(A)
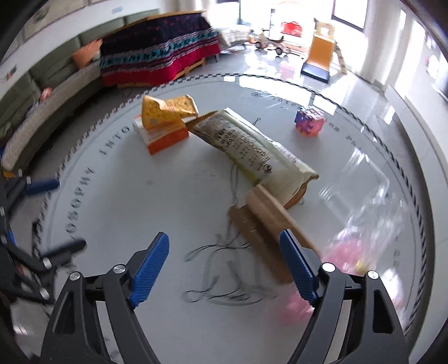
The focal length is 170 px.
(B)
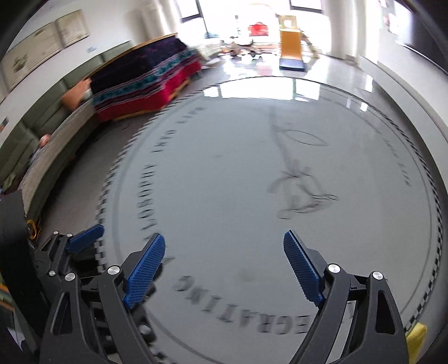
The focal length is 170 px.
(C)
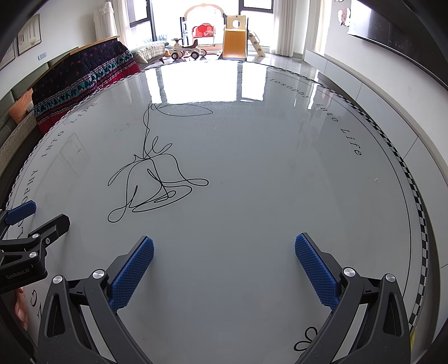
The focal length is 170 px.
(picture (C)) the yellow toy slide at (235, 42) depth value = 1.74m
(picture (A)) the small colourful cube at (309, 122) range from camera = 0.24m
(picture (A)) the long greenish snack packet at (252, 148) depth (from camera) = 0.19m
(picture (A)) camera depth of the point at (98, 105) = 1.21m
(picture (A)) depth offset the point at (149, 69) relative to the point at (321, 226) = 0.79m
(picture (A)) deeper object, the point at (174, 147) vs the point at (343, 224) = the point at (174, 147)
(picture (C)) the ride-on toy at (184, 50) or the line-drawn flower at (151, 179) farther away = the ride-on toy
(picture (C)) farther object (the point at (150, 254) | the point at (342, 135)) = the point at (342, 135)
